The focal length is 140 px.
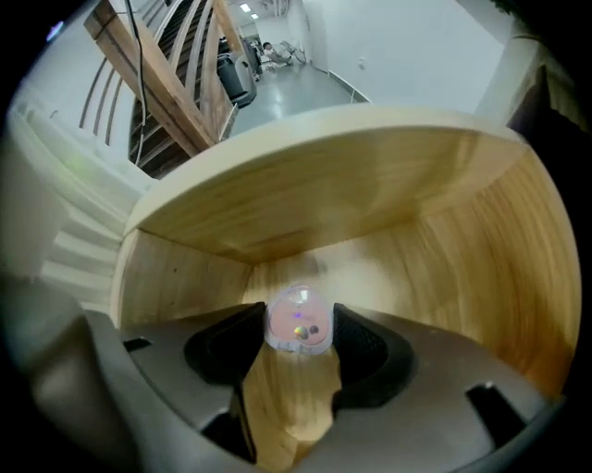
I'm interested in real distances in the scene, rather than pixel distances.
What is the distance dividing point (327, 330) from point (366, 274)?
0.179 feet

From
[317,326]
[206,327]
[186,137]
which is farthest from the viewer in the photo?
[186,137]

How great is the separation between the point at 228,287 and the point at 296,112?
1.66 meters

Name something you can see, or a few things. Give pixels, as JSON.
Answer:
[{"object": "open wooden drawer", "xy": [370, 186]}, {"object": "small clear pink makeup case", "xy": [298, 324]}]

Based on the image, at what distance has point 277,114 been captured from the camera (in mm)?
1185

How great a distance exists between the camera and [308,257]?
0.12 meters

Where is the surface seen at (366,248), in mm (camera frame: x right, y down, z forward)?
(57, 11, 110)

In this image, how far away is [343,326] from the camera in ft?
0.25

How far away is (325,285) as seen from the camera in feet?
0.36

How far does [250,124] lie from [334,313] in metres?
1.73

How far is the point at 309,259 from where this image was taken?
12.0 cm

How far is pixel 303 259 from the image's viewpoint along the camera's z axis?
4.75 inches

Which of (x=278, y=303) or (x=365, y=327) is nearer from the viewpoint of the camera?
(x=365, y=327)

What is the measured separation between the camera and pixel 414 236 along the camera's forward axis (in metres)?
0.10

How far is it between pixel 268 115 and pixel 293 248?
5.620 feet

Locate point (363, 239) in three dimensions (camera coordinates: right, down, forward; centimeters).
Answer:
(5.6, 0.3, 11.4)

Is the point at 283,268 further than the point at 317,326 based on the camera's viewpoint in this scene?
Yes

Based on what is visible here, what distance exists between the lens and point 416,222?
0.347ft
